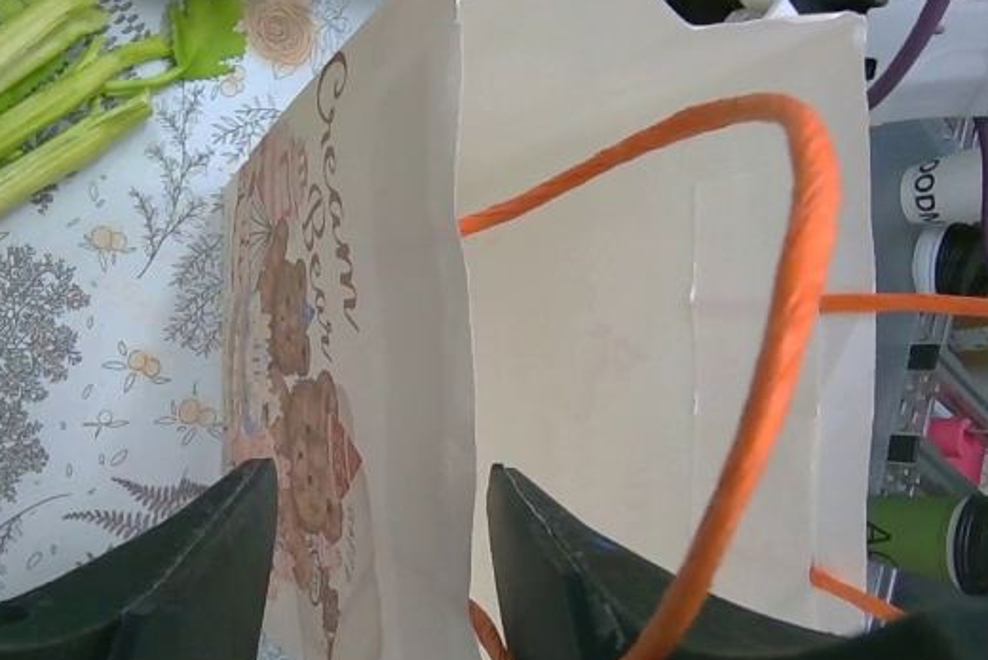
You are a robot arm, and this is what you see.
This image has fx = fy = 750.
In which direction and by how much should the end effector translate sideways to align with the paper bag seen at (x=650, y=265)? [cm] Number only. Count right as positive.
10.0
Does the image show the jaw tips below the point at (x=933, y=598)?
no
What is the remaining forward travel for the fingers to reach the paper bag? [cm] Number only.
13.5
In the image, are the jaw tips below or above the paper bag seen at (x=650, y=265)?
below
